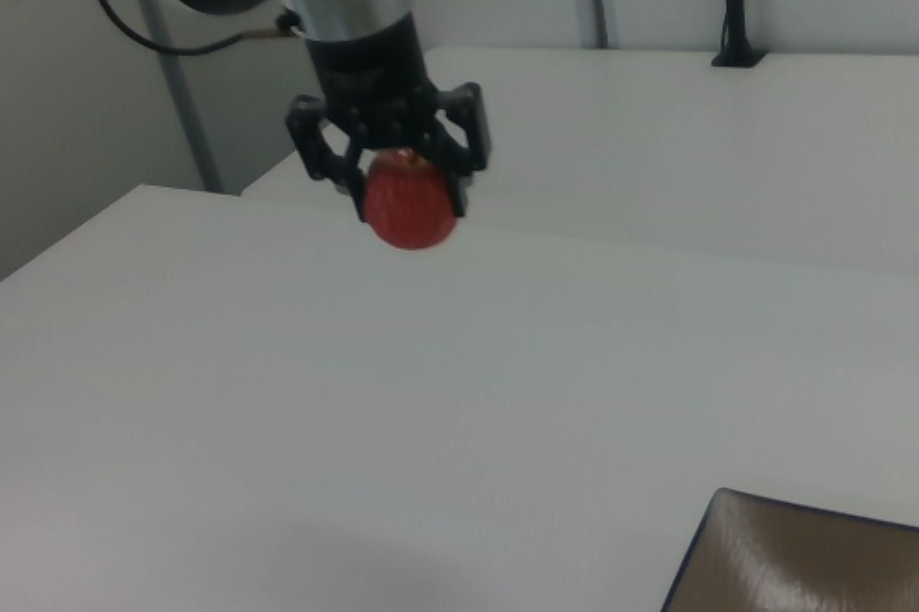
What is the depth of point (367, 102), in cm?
75.6
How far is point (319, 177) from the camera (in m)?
0.837
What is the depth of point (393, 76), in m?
0.749
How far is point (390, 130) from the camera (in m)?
0.801
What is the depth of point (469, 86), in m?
0.789
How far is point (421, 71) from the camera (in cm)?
77.0
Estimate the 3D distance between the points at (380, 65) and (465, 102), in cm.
6.8
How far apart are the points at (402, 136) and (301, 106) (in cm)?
8.0
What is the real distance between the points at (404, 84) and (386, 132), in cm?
5.5
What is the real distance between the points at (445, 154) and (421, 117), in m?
0.034
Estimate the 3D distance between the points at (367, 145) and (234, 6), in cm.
19.5
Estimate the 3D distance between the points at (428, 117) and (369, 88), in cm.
5.7
